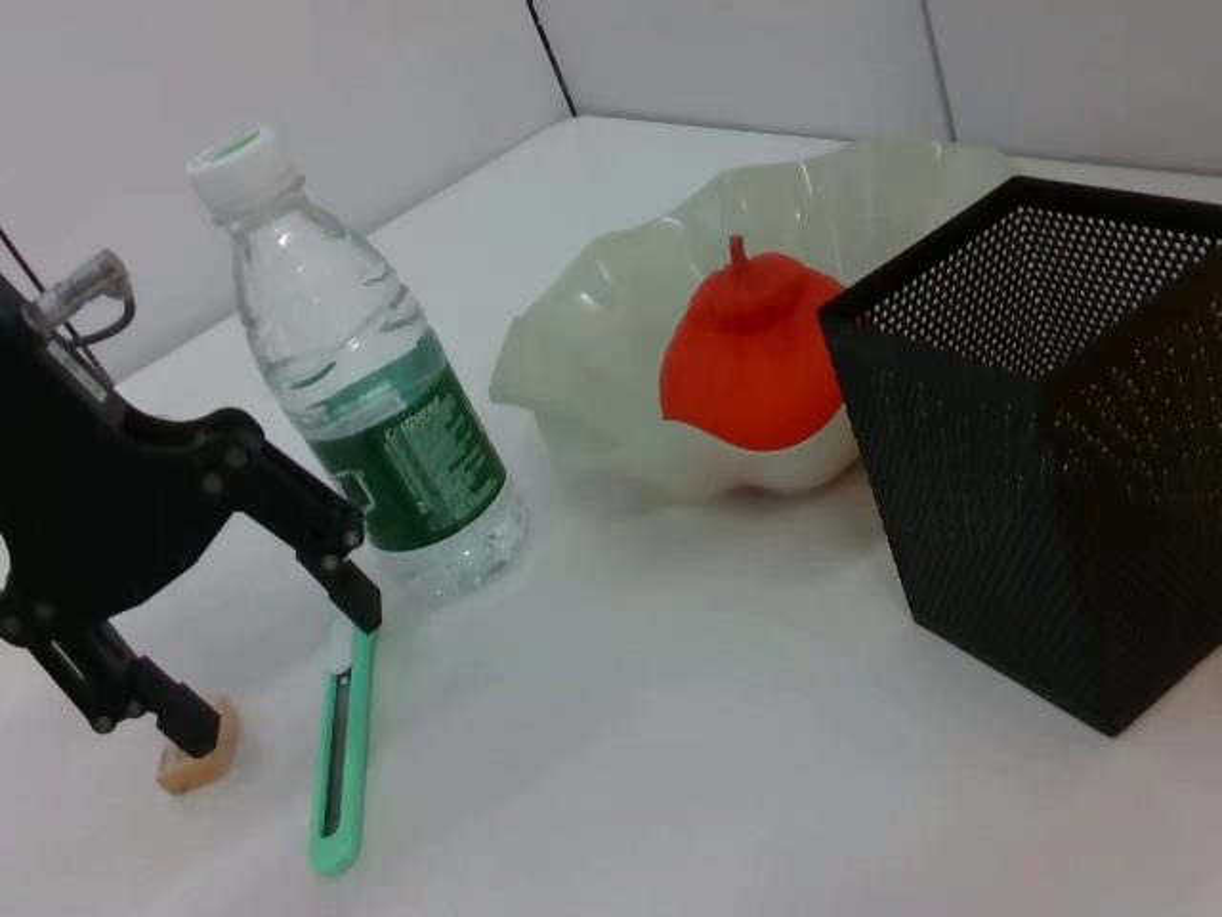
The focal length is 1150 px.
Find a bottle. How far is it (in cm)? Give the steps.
Pixel: (346, 348)
Opposite edges: (216, 146), (491, 578)
Apparent size = sqrt((491 - 216)**2 + (578 - 146)**2) = 512 px
Actual size ~ 17.9 cm
Depth = focal length * actual size / apparent size = 1150 * 17.9 / 512 = 40.2 cm
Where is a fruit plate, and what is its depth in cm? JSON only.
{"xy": [579, 362], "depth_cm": 49.3}
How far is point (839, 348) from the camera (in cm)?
28.6
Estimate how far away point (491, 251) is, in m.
0.738
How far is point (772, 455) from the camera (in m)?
0.360
